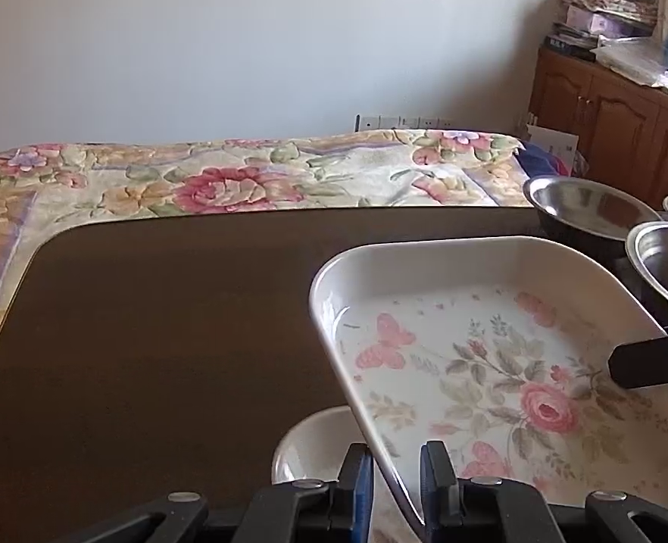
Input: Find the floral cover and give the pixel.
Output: <216, 180>
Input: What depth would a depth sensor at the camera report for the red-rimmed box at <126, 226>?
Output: I can't spot any red-rimmed box.
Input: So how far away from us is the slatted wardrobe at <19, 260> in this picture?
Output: No slatted wardrobe in view, so I can't say.
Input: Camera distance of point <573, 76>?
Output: The range from the camera to point <573, 76> is 2.03 m.
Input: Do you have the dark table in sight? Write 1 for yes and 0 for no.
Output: 1
